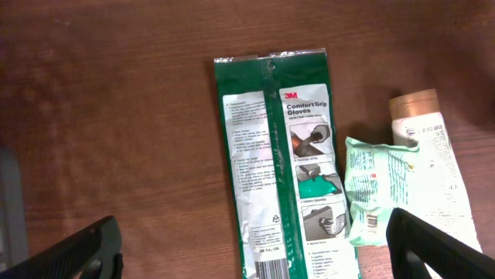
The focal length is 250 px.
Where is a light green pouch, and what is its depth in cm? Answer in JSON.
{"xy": [382, 177], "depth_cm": 27.4}
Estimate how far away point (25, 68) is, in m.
0.312
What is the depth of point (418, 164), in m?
0.270
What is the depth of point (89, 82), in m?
0.313
